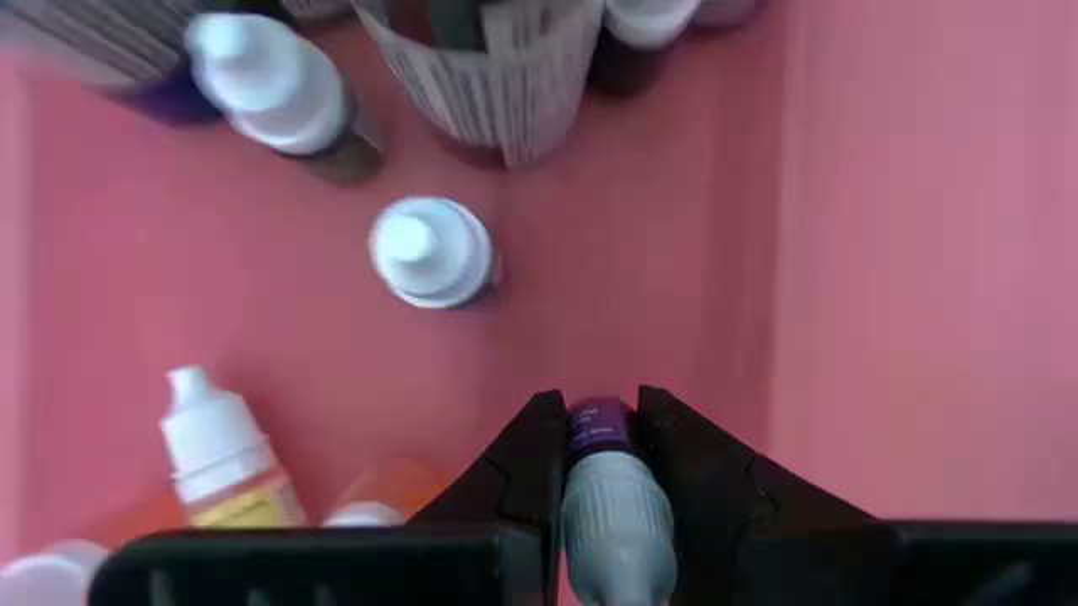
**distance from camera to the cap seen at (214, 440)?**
114 millimetres

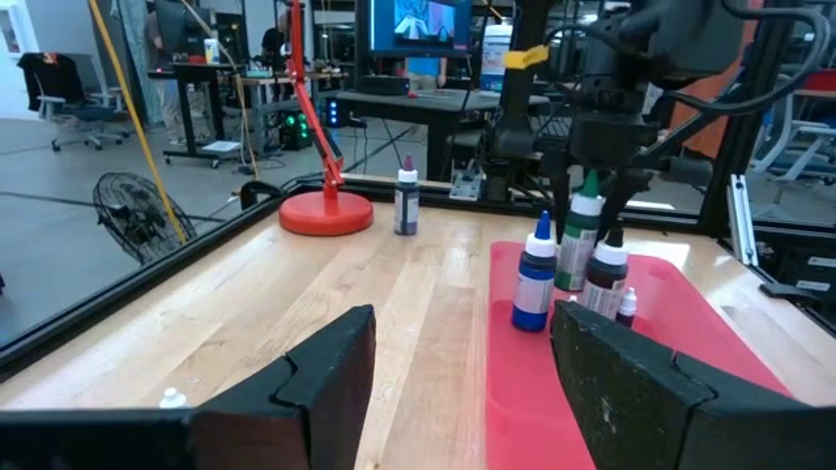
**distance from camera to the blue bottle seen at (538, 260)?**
409 millimetres

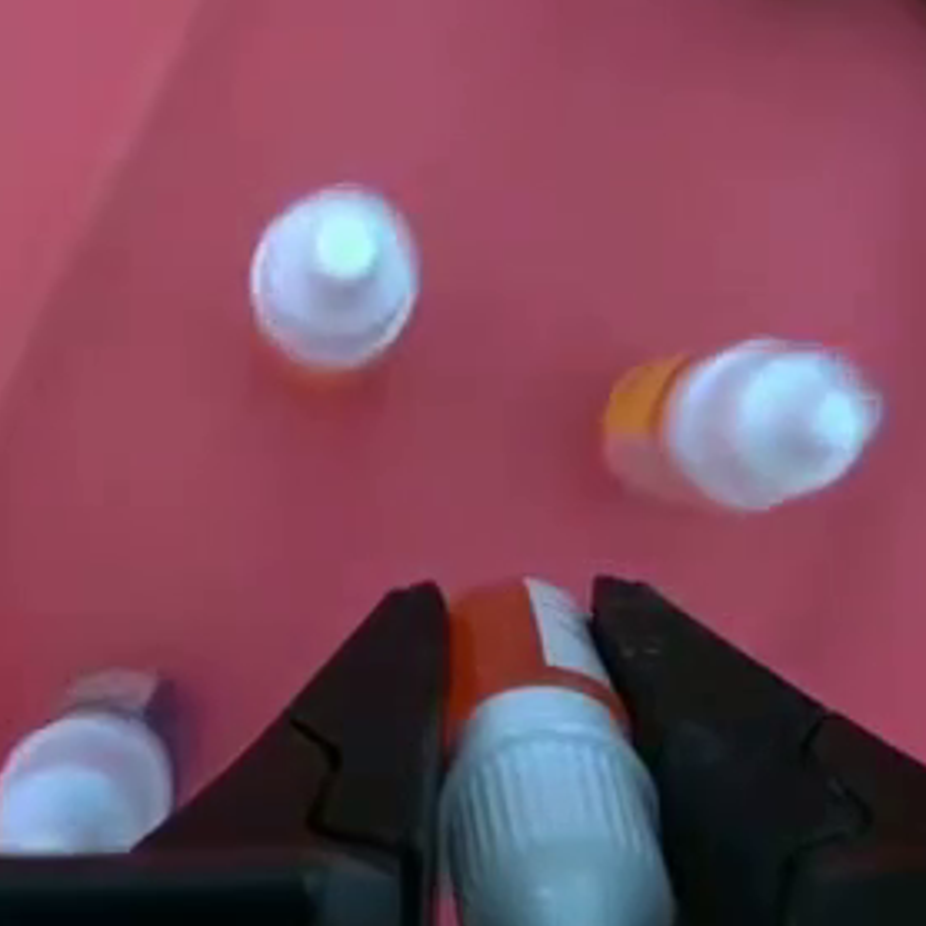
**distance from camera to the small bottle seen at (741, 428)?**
118 millimetres

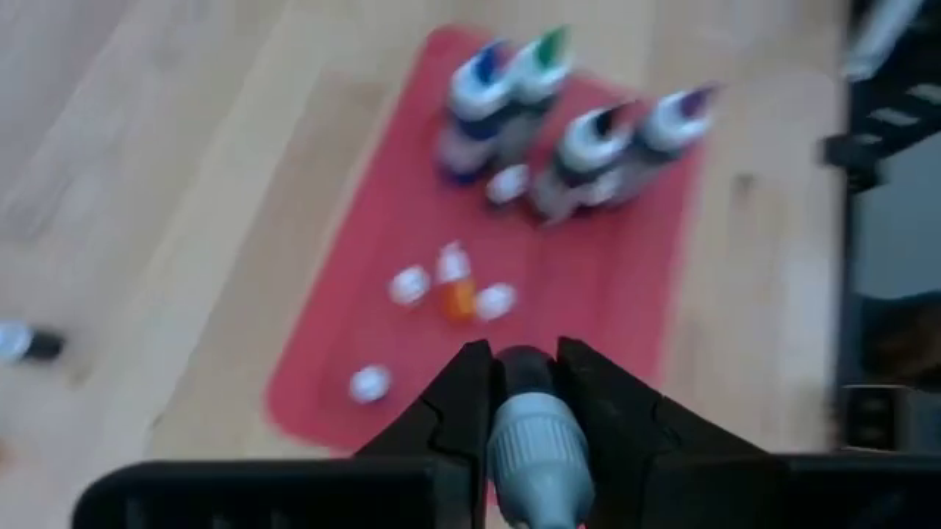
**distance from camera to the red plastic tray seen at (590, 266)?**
342 millimetres

